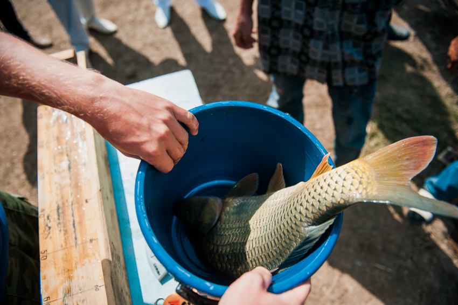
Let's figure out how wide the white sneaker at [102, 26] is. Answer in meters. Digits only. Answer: 0.09
